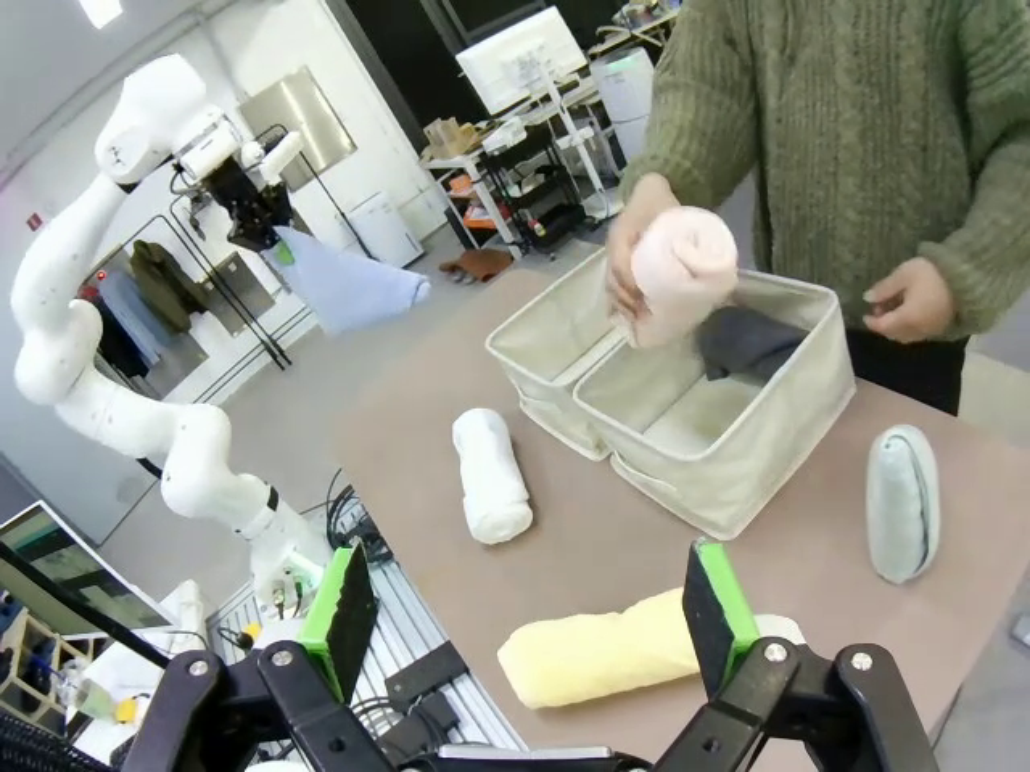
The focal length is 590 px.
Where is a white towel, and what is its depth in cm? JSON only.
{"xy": [499, 513], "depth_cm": 71.7}
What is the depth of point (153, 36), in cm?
297.9
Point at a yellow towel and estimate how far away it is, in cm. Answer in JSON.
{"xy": [581, 658], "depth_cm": 51.2}
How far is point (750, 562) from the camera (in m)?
0.578
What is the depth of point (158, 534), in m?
3.258
